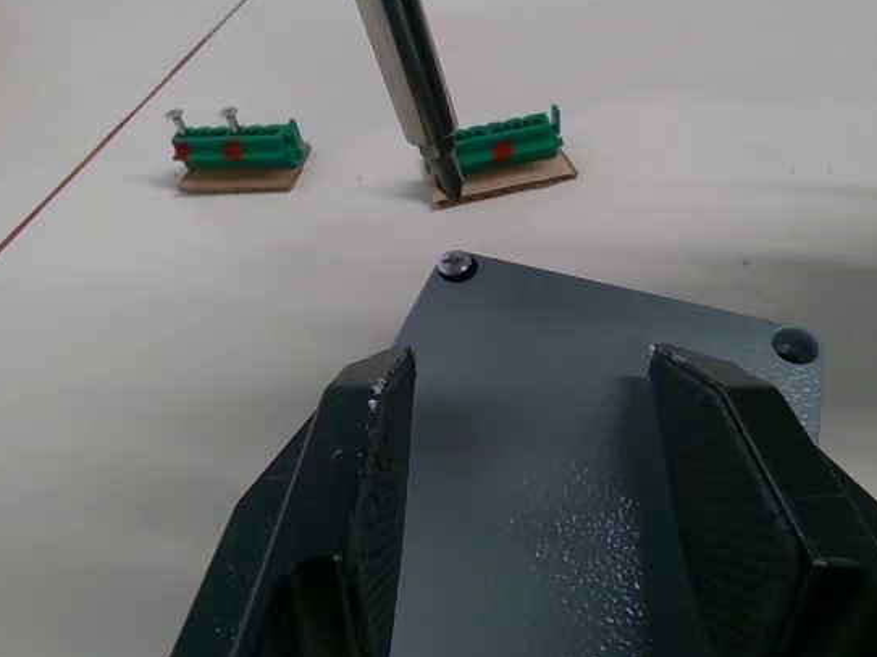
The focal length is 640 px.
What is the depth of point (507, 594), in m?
0.088
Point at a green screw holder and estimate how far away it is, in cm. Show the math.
Location: (520, 139)
Edges: (505, 121), (516, 163)
Span in pixels = √((516 - 505)² + (163 - 121)²) = 43 px
Physical span ≈ 1.4 cm
Depth = focal length × physical span / span in pixels = 640 × 1.4 / 43 = 20.8 cm
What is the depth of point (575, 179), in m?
0.219
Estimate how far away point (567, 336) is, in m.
0.113
